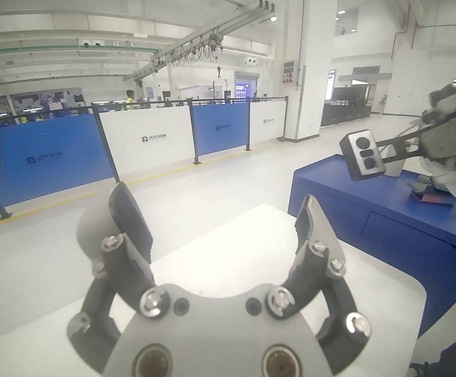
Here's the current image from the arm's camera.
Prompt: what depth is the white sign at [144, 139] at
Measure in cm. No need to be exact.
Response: 279 cm

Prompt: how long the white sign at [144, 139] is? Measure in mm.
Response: 1383 mm

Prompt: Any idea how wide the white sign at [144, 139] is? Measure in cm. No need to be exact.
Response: 96 cm

